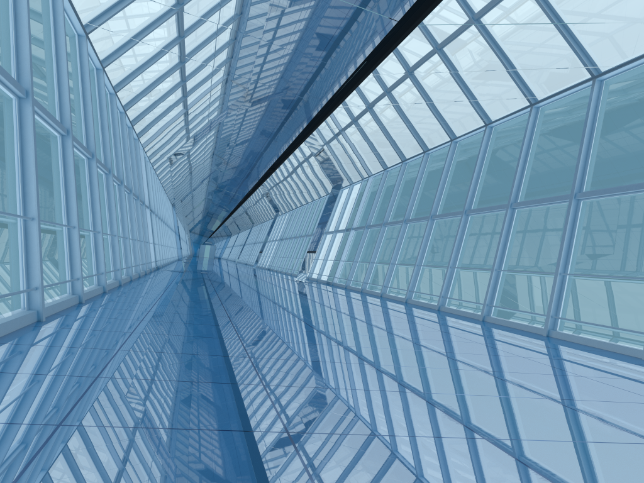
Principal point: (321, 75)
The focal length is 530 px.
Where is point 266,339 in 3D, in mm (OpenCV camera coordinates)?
(-553, 2625, 5288)

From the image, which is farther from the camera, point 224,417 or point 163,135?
point 163,135

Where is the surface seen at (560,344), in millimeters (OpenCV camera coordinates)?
(3238, 3655, 7224)

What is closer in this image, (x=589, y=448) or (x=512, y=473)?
(x=512, y=473)

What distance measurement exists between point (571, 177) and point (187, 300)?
127 feet

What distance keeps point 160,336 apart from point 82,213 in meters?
14.9

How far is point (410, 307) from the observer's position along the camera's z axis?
39.9 feet

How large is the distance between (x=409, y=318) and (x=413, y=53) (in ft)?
15.8

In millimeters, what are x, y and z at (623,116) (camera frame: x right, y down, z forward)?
(25491, 3473, 45010)

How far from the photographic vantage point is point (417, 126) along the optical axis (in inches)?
503

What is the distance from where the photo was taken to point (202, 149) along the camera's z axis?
17.7 meters

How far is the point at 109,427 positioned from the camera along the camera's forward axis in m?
2.34

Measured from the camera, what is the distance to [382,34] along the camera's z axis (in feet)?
22.3

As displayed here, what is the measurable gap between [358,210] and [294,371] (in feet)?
62.0

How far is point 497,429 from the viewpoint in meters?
2.86

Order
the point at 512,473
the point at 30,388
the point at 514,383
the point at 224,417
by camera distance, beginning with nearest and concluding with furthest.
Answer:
the point at 512,473 → the point at 224,417 → the point at 30,388 → the point at 514,383

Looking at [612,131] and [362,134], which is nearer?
[362,134]

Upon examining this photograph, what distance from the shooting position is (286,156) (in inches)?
629

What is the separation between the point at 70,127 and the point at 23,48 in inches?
79.6

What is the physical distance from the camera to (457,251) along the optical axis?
1249 centimetres

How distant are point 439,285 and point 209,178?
16556 millimetres

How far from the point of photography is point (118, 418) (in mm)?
2478

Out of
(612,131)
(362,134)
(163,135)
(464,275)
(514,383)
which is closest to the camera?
(514,383)
